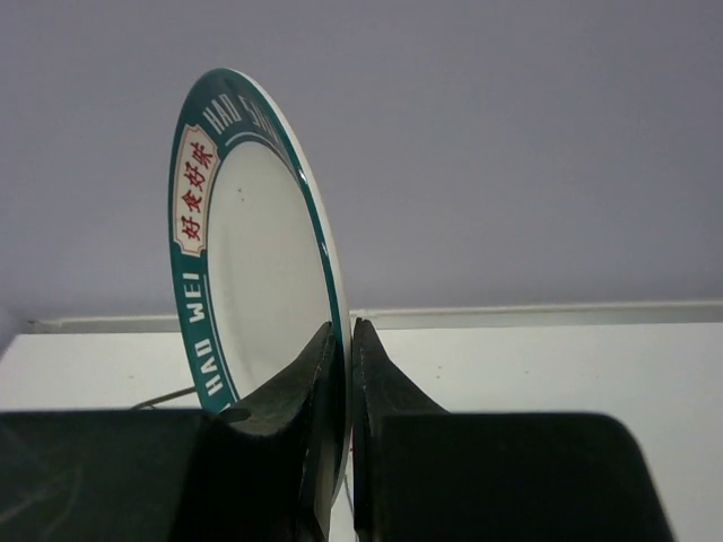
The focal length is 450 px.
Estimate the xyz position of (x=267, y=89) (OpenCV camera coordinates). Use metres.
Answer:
(-0.084, -0.160, 0.387)

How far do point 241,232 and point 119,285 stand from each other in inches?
20.67

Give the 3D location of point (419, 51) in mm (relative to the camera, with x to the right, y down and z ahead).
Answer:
(44, -176, 351)

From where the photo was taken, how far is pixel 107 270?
62.9cm

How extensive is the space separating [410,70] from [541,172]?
16.5cm

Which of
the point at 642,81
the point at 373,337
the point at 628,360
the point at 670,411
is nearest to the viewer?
the point at 373,337

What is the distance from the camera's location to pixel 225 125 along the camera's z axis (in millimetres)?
197

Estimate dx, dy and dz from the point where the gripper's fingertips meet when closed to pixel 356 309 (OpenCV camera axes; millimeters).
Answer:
(-5, 33, 501)

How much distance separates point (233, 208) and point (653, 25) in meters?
0.328

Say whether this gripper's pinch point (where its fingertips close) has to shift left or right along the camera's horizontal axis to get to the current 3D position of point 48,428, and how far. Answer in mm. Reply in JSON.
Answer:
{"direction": "left", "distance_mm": 19}

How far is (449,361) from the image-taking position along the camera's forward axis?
0.564 metres

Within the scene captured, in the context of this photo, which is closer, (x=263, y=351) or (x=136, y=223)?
(x=263, y=351)

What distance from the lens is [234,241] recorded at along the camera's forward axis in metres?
0.235

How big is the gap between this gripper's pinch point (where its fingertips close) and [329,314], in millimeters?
26

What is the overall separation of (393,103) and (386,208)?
0.415 ft

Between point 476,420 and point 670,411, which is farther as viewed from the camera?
point 670,411

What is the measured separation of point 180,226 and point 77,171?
0.310 m

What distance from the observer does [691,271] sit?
1.711 feet

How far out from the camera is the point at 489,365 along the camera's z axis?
1.806 ft

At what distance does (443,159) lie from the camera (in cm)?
43.0

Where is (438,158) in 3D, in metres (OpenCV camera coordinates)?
(0.072, -0.111, 0.430)

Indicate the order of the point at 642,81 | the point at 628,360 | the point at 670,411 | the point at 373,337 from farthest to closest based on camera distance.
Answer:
the point at 628,360, the point at 670,411, the point at 642,81, the point at 373,337

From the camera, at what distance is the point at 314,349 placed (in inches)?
4.54

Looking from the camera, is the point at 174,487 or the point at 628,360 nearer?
the point at 174,487

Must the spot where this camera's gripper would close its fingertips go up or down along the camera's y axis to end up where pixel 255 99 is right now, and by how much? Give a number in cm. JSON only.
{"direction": "up", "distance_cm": 8.0}

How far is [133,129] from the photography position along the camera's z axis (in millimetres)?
431

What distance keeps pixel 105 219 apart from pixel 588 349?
60.9 centimetres
